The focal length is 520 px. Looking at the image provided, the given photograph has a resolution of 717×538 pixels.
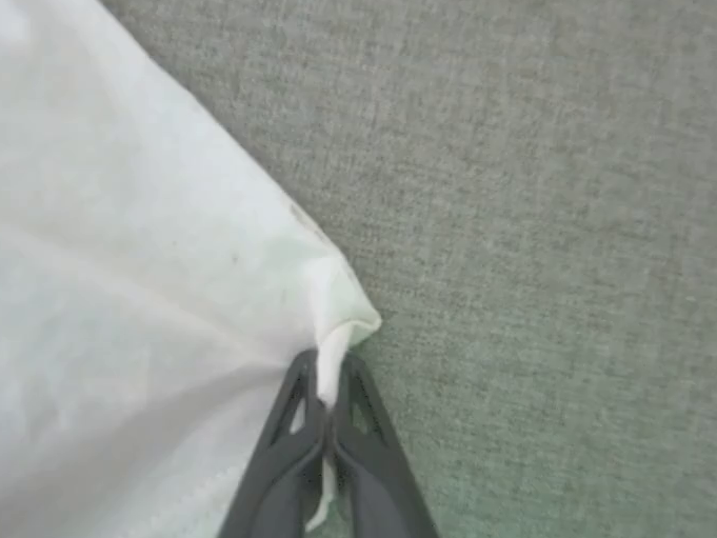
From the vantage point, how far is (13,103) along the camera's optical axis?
8.8cm

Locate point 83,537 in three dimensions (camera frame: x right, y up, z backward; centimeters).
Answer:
(-4.8, -4.7, -8.5)

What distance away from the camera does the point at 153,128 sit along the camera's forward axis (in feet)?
0.299

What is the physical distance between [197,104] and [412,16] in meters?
0.045

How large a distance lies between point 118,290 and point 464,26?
82 millimetres

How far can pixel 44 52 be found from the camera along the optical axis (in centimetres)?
8.9

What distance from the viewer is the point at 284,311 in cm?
9.2

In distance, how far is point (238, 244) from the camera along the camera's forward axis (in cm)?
9.1

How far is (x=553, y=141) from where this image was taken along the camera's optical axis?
0.105m

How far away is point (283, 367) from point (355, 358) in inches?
0.50

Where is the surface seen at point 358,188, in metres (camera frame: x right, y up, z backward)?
(0.000, 0.015, -0.100)

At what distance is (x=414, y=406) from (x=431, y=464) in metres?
0.012

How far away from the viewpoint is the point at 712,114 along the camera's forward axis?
11.0 centimetres

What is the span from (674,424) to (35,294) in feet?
0.395

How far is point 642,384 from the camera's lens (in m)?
0.104

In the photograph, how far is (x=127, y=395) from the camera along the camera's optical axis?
8.5cm

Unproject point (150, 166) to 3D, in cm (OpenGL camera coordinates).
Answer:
(-3.7, 1.8, -9.1)

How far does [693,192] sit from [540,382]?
0.049 meters
